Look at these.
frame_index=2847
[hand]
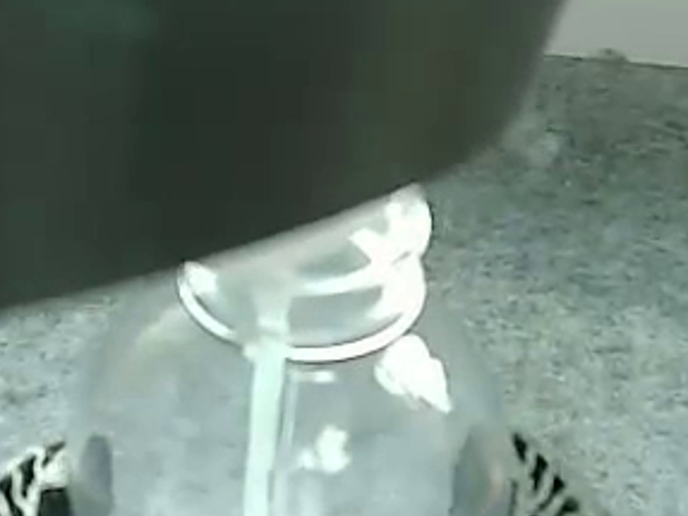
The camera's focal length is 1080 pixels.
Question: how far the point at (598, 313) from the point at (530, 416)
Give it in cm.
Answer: 4.7 centimetres

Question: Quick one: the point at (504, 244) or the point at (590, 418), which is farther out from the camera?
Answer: The point at (504, 244)

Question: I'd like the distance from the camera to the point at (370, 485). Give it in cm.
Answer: 9.5 centimetres

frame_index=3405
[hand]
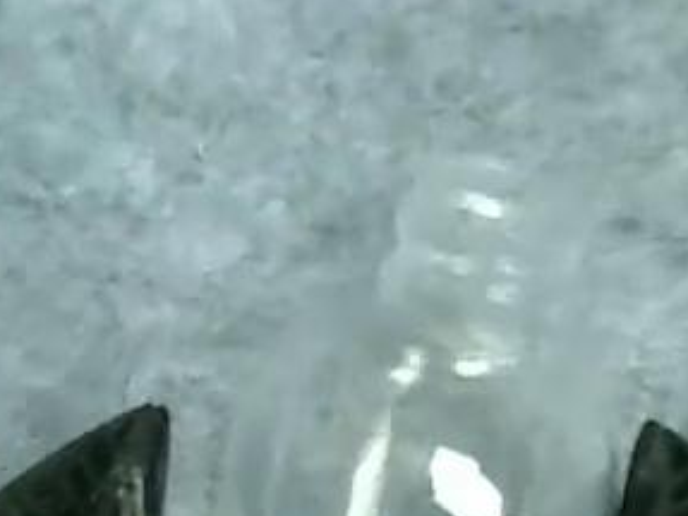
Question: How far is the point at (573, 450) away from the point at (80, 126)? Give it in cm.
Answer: 7.5 centimetres

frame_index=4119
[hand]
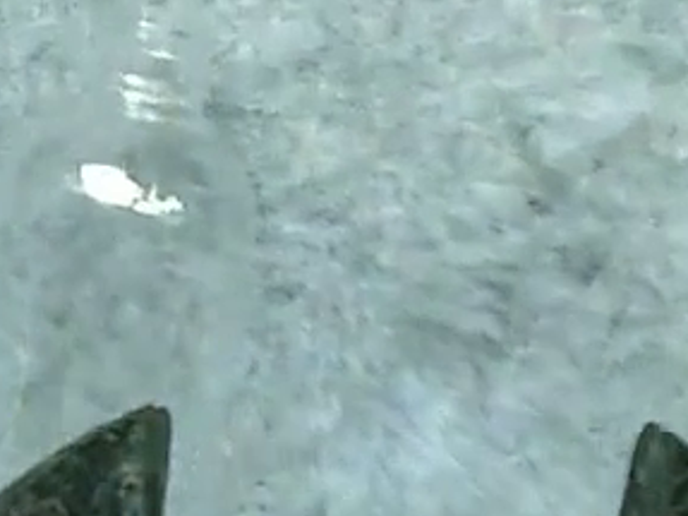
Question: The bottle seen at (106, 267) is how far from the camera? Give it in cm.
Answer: 19.2 centimetres

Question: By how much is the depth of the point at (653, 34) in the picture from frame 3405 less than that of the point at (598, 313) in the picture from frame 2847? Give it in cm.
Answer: 19.1 centimetres

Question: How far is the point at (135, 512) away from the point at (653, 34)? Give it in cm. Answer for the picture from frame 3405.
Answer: 7.5 centimetres

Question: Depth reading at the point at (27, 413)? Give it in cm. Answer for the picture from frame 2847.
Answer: 27.8 centimetres

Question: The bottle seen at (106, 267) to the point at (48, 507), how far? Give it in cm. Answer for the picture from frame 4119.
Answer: 9.0 centimetres

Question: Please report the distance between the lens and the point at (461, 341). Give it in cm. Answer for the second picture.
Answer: 13.5 centimetres

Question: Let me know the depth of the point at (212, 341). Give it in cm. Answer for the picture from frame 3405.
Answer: 13.3 centimetres

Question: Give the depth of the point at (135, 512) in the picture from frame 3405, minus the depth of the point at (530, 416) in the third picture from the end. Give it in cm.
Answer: -16.6 centimetres

